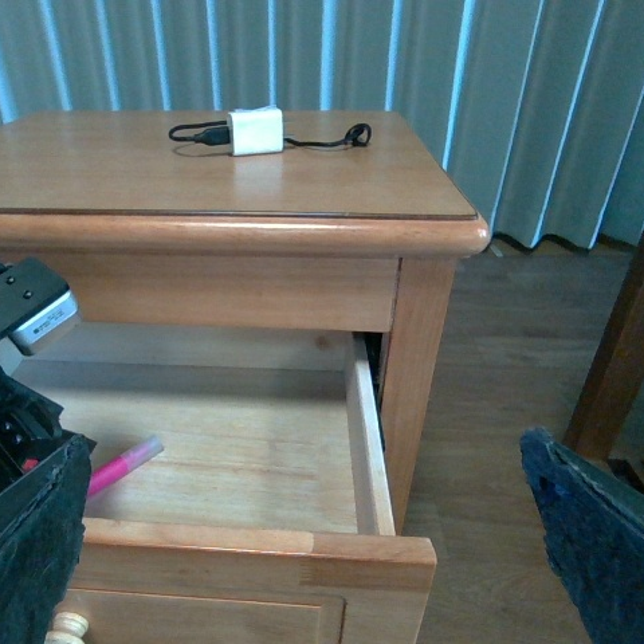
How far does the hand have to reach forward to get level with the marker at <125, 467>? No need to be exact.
Around 24 cm.
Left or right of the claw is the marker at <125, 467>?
Left.
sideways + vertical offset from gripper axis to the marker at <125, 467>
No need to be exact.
Left: 11 cm and down: 24 cm.
